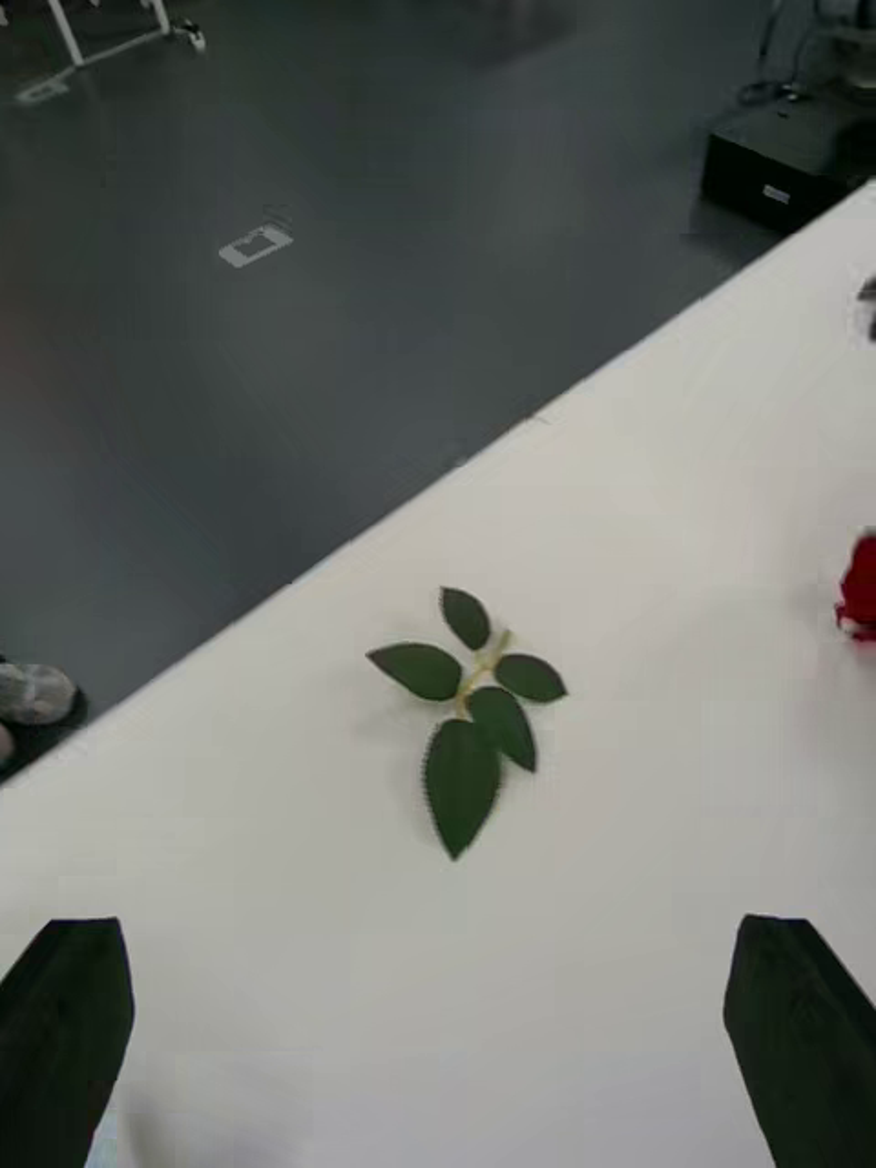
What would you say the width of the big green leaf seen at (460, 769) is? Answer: It measures about 41 mm.
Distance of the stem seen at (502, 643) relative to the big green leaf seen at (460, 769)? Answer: Somewhere around 92 mm.
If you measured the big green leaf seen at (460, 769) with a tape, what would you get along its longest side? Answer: It's about 72 mm long.
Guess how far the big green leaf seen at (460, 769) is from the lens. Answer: About 405 mm.
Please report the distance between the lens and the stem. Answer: It's 460 mm away.
